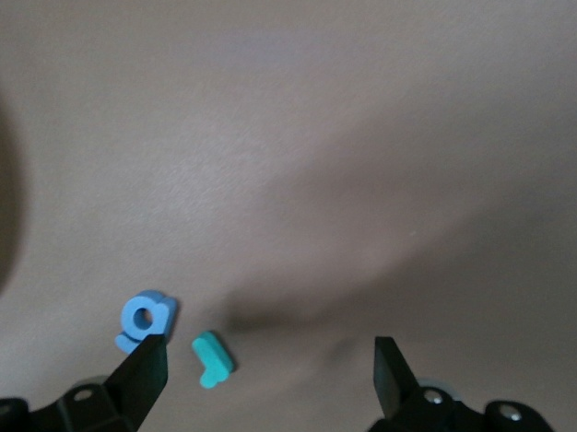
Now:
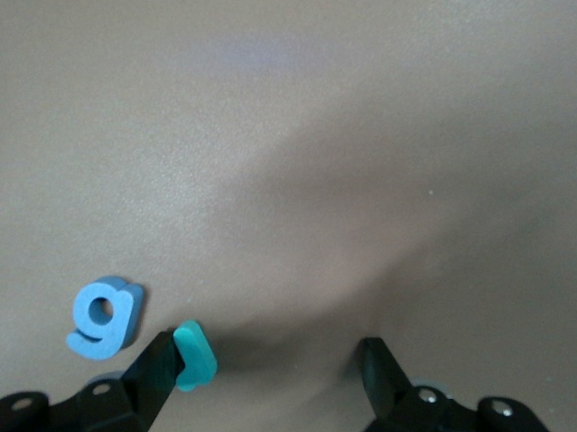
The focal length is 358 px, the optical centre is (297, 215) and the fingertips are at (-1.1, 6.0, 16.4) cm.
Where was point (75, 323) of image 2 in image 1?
[122, 327]
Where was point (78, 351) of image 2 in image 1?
[124, 349]
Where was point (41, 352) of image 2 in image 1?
[95, 348]
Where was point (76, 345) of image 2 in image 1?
[123, 345]
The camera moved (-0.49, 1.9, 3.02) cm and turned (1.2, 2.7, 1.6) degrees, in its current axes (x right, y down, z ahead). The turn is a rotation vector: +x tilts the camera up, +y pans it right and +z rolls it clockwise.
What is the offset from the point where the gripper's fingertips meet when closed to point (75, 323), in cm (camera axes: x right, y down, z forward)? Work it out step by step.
In image 1: (122, 327)
Lens distortion: small
With the camera's turn undone = (122, 327) rotated by (-1.2, -2.7, -1.6) degrees = (103, 343)
Shift in x = 103 − 75 = 28 px
Pixels from centre = 103 − 297 = -194 px
Depth = (focal length × move right − pixels from centre × move ahead) ÷ shift = (358 × (-0.49) − (-194) × 3.02) ÷ 28 = (-175.42 − (-585.88)) ÷ 28 = 410.46 ÷ 28 = 14.7 cm
Right of the camera = (x − centre x) × depth ÷ focal length = (75 − 297) × 14.7 ÷ 358 = -9.1 cm
Down from the camera = (y − centre y) × depth ÷ focal length = (323 − 215) × 14.7 ÷ 358 = 4.4 cm
Offset = (right, down, depth) − fingertips = (-9.1, 4.4, 14.7) − (-1.1, 6.0, 16.4) = (-8.0, -1.6, -1.7) cm
Between the fingers? no
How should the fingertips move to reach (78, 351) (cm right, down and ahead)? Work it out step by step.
In image 1: (124, 349)
Lens distortion: small
With the camera's turn undone = (124, 349) rotated by (-1.2, -2.7, -1.6) degrees = (105, 366)
Shift in x = 105 − 78 = 27 px
Pixels from centre = 105 − 297 = -192 px
Depth = (focal length × move right − pixels from centre × move ahead) ÷ shift = (358 × (-0.49) − (-192) × 3.02) ÷ 27 = (-175.42 − (-579.84)) ÷ 27 = 404.42 ÷ 27 = 15.0 cm
Right of the camera ≈ -9.3 cm
Down from the camera ≈ 5.8 cm
Offset = (right, down, depth) − fingertips = (-9.3, 5.8, 15.0) − (-1.1, 6.0, 16.4) = (-8.2, -0.2, -1.4) cm
Between the fingers? no
